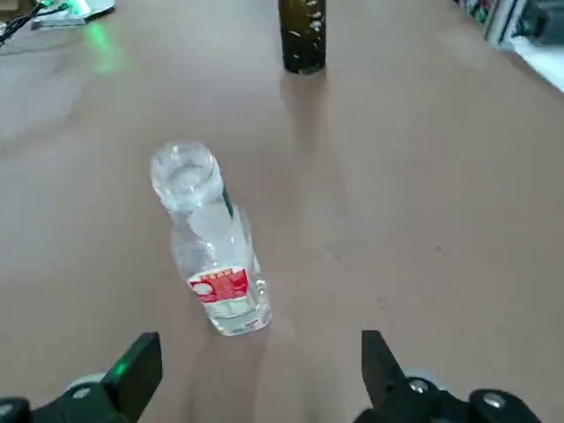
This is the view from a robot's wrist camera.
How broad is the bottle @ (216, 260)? 6.1 cm
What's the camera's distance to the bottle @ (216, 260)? 23.8 cm
